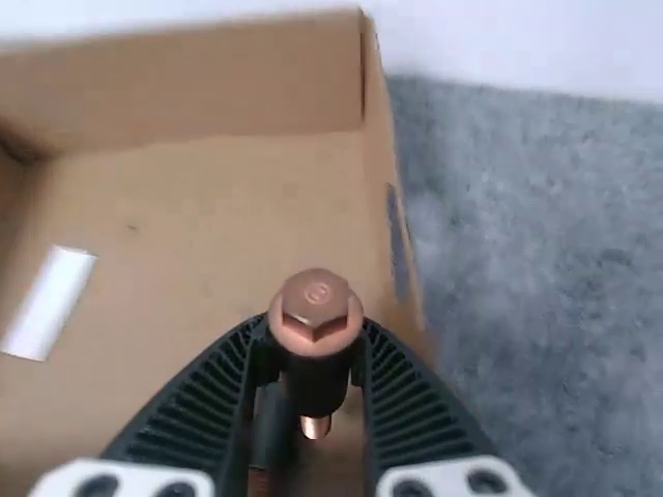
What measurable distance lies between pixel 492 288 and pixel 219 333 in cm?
12.1

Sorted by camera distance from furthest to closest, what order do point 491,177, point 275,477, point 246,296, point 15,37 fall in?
point 15,37 > point 491,177 > point 246,296 > point 275,477

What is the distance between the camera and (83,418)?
0.19m

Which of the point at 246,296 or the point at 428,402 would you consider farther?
the point at 246,296

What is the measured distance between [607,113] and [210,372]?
253mm

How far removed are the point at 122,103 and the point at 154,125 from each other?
18 millimetres

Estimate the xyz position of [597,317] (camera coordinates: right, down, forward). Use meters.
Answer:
(0.107, 0.029, 0.197)

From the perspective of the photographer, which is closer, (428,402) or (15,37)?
(428,402)

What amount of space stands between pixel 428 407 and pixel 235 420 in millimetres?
37

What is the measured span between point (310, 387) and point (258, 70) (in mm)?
152

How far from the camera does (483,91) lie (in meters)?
0.27

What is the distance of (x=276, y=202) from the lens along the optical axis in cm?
23.6

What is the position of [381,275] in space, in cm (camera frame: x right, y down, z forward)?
(1.8, 1.2, 21.0)

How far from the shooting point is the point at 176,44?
0.20 m

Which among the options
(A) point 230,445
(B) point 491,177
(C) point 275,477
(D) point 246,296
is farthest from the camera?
(B) point 491,177

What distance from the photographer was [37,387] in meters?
0.19

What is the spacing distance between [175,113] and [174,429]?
183mm

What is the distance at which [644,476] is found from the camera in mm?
166

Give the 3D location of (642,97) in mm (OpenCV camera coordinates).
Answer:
(164, -82, 254)

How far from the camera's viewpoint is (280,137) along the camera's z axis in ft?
0.81

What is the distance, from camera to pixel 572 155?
9.51 inches

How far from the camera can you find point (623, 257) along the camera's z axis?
211 mm
